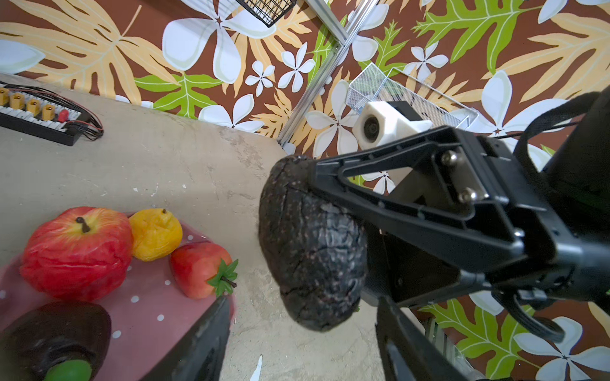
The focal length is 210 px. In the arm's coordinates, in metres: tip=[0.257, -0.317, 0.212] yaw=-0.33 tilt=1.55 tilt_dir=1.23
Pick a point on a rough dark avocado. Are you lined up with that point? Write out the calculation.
Rough dark avocado: pixel (310, 244)
Going straight down, the gripper lands at: (303, 309)
Error right in the picture ≈ -0.016 m (measured in the arm's xy plane; from this camera angle, the point appears right of the landing spot)
Error up in the picture ≈ 0.005 m
Picture right, in the arm's axes = (cos(yaw), sin(yaw)) = (cos(-0.33), sin(-0.33)) = (0.946, -0.324)
Picture up, in the arm's axes = (-sin(yaw), cos(yaw)) = (0.324, 0.946)
Move = error right × picture right + error up × picture up = -0.016 × (0.946, -0.324) + 0.005 × (0.324, 0.946) = (-0.014, 0.010) m
Goal = tip + move = (0.257, -0.317) + (-0.014, 0.010) = (0.243, -0.307) m
Distance to move = √((-0.014)² + 0.010²) = 0.017 m
Lined up (within 0.02 m)? 0.017 < 0.02, so yes
